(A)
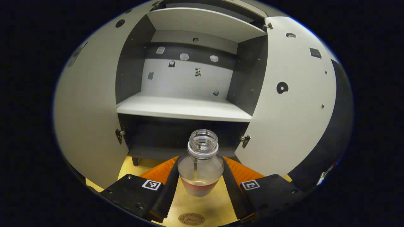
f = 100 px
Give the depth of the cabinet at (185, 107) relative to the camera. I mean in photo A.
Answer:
31.5 cm
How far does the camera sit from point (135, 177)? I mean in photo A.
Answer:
6.2 cm
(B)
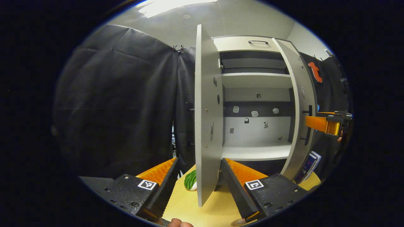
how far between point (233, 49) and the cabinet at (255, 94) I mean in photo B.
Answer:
37.6 cm
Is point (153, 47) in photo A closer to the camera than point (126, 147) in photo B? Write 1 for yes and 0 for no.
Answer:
1
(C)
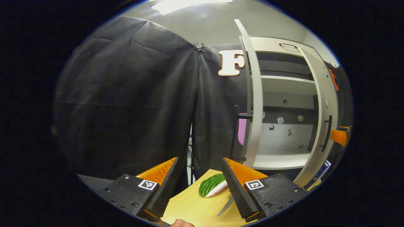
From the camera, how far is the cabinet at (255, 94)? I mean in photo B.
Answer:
61.8 cm
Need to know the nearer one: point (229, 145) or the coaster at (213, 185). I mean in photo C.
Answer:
the coaster at (213, 185)
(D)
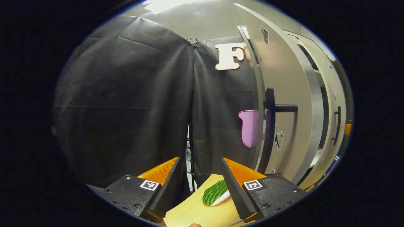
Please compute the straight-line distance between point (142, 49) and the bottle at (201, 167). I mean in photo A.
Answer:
52.0 cm
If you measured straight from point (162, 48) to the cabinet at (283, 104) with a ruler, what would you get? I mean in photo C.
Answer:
88.6 cm
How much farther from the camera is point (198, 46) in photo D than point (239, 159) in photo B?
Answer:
37.8 cm
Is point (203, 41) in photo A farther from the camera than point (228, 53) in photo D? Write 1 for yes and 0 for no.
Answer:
0
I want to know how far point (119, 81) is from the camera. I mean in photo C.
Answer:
30.7 cm
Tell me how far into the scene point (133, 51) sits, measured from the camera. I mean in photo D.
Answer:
29.3 cm
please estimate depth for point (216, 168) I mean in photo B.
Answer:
34.8 cm
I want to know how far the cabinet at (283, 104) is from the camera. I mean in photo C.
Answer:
49.3 cm
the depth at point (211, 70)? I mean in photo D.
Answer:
70.6 cm
